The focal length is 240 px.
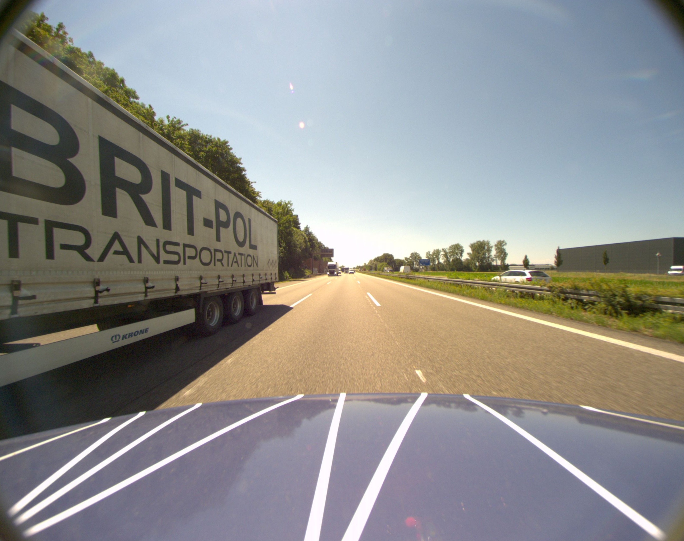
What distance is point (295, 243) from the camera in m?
54.3

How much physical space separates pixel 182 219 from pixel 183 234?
0.30 metres

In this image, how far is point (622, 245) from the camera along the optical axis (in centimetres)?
7055

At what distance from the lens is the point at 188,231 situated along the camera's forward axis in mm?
4964

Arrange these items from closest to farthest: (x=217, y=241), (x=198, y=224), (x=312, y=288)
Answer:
(x=198, y=224), (x=217, y=241), (x=312, y=288)

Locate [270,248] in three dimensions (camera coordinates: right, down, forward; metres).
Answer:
(-3.14, -1.08, 10.43)

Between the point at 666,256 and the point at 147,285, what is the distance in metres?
103

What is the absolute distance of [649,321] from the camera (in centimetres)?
678

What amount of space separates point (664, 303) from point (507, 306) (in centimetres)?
400

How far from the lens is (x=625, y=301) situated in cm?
655

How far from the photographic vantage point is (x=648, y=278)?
156 ft

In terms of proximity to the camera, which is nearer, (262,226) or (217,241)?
(217,241)

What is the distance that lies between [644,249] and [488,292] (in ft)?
301

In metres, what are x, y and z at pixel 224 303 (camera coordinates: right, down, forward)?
(-3.38, 0.84, 6.82)

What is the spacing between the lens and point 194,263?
5.12 meters

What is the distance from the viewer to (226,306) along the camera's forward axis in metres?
6.78

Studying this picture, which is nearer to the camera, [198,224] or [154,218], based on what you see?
[154,218]

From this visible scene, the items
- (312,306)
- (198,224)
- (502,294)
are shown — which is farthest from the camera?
(502,294)

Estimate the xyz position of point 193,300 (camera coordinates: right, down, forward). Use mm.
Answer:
(-3182, 581, 5085)

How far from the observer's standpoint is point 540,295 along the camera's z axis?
9623mm

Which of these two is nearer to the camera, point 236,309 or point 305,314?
point 236,309

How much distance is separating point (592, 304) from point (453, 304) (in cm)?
434

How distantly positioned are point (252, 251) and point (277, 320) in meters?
2.55
